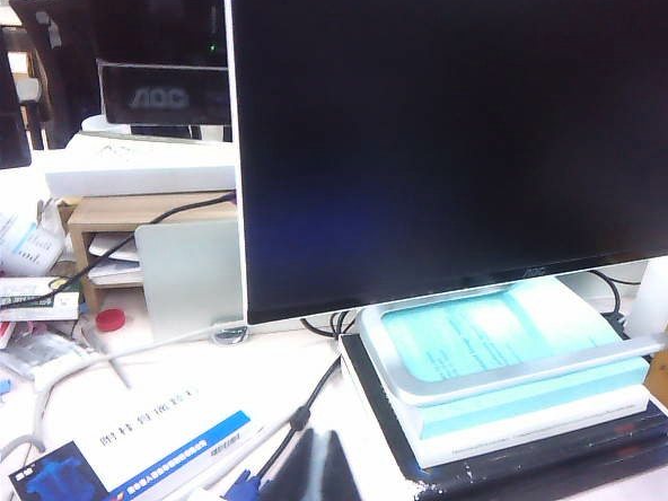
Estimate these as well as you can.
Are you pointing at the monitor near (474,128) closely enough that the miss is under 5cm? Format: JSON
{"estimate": false}
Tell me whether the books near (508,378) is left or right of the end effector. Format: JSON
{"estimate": "right"}
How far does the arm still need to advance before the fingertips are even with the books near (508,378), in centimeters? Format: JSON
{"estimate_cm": 28.8}
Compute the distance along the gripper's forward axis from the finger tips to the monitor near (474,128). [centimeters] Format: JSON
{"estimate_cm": 30.1}
